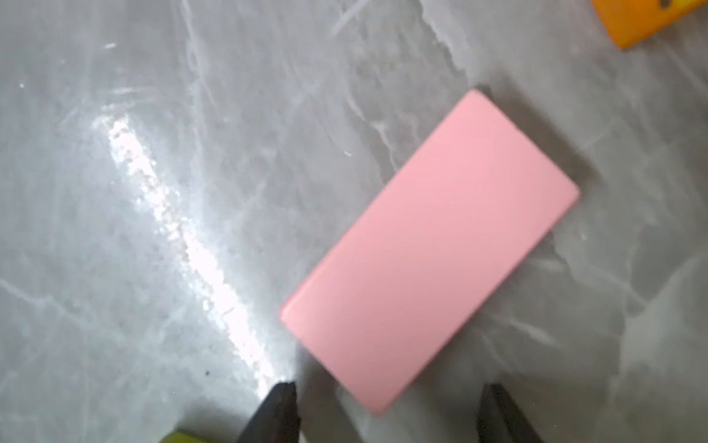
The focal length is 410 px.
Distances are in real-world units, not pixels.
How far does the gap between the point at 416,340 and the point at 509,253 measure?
0.025 meters

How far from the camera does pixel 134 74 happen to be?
10.4 cm

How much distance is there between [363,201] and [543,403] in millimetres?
61

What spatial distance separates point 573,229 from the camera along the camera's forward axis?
93 millimetres

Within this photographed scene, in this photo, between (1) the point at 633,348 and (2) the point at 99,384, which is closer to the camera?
(1) the point at 633,348

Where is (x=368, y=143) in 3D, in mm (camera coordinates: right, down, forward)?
(4, -18, 97)

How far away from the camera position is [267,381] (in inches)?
4.28

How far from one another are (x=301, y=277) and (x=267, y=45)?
0.053 metres

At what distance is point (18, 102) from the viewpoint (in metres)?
0.109

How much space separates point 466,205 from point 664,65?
0.186ft

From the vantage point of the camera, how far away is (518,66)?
0.295ft

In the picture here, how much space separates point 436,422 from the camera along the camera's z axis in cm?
10.4

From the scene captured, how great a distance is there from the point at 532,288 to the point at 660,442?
0.145 ft

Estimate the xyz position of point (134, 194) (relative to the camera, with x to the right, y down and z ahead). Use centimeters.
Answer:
(-5.4, -0.7, 10.8)

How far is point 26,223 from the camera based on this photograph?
11.3 cm

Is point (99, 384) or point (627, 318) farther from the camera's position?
point (99, 384)

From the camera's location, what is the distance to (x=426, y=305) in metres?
0.085

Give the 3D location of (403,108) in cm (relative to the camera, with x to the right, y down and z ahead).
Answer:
(1.2, -2.5, 9.5)

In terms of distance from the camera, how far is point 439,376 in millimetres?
102

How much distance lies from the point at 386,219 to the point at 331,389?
46mm
